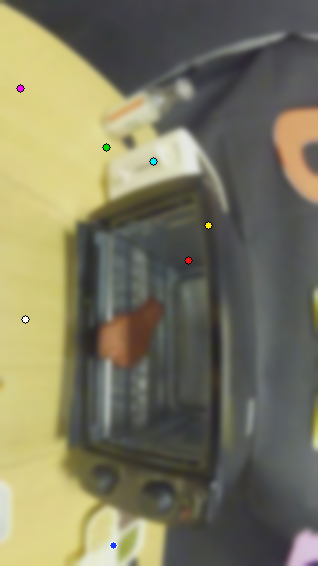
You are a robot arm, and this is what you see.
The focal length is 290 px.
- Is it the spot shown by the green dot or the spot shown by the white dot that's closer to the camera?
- The spot shown by the white dot, by the look of it.
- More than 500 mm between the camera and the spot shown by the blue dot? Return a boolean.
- False
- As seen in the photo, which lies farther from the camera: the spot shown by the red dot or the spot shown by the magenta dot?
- The spot shown by the red dot is more distant.
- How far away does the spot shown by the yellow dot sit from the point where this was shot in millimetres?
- The spot shown by the yellow dot sits about 263 mm away.
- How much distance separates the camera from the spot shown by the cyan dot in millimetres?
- 381 mm or so.
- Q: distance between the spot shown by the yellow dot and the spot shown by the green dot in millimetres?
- Close to 307 mm.
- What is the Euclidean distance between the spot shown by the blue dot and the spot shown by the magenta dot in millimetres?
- About 686 mm, straight-line.
